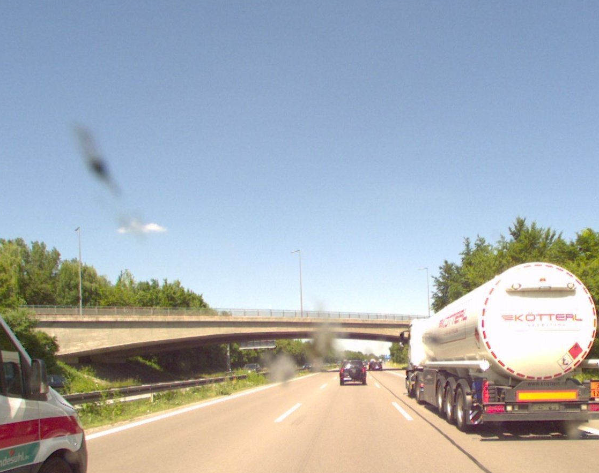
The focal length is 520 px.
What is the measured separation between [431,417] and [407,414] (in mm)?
1137

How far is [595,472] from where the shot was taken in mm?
6227

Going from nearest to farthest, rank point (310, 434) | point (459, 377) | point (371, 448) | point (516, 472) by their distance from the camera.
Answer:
1. point (516, 472)
2. point (371, 448)
3. point (310, 434)
4. point (459, 377)

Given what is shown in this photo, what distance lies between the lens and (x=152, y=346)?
7341 cm

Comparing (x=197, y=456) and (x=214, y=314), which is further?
(x=214, y=314)

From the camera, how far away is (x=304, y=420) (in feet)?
43.0

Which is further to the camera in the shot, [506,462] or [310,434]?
[310,434]

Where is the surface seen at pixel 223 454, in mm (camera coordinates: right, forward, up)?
(-1284, 8405, -3613)

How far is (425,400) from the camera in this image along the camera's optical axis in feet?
52.5

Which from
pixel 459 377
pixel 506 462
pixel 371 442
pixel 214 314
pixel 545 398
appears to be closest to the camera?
pixel 506 462

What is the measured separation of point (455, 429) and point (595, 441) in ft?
9.69

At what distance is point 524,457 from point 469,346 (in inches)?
129

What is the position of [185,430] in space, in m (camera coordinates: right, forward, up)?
(-2.65, 11.78, -4.43)

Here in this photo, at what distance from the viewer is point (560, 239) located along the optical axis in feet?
121

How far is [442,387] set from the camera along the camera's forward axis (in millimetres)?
12778

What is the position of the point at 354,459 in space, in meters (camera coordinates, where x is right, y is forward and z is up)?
(0.86, 7.49, -3.37)

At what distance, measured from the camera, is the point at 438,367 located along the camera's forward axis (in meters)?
13.9

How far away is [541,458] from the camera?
725cm

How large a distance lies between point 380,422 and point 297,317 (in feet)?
209

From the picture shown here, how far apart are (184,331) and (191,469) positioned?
6108cm

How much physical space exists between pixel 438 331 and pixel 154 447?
798 centimetres

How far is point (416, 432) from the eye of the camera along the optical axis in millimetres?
10528

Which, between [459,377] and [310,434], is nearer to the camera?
[310,434]
